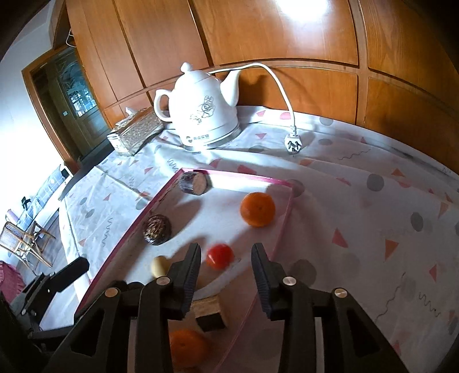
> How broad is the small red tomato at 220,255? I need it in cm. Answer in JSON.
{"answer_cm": 3.0}
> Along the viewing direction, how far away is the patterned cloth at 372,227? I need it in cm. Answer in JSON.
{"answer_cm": 16.7}
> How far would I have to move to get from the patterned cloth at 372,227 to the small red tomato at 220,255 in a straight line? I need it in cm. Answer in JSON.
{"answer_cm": 19.5}
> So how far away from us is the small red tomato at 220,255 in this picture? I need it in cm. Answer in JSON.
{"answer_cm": 17.8}
